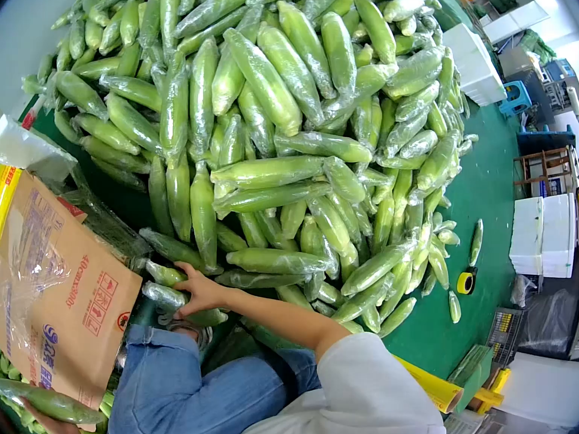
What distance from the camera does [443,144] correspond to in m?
0.538

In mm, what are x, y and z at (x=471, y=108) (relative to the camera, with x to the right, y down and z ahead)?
(1388, -821, 1217)

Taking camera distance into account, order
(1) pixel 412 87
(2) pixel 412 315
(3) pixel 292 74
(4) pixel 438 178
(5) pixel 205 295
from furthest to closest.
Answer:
(2) pixel 412 315, (4) pixel 438 178, (1) pixel 412 87, (5) pixel 205 295, (3) pixel 292 74

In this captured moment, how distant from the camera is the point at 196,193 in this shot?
492mm

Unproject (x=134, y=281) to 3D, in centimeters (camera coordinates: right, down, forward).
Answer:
(-22.4, 9.4, 27.3)

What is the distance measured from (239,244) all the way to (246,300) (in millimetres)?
210

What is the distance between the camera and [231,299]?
0.392 meters

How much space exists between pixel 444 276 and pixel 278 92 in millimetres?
912

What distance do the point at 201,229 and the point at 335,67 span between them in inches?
17.20

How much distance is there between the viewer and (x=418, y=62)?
1.274 feet

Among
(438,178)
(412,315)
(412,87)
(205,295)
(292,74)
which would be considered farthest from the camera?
(412,315)

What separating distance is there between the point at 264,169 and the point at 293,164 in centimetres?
5.5

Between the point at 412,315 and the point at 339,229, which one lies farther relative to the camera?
the point at 412,315

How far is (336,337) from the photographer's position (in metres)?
0.307

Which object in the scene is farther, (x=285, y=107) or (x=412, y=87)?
(x=412, y=87)

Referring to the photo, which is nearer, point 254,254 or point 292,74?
point 292,74

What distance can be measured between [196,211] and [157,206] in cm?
10.2

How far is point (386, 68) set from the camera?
1.263 feet

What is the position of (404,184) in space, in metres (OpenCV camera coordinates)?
(0.342, -0.097, 0.631)

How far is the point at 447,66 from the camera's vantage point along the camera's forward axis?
0.502 meters

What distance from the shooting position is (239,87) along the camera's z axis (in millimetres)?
402

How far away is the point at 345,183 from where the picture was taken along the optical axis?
1.507 feet

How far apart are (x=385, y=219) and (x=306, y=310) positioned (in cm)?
41.0
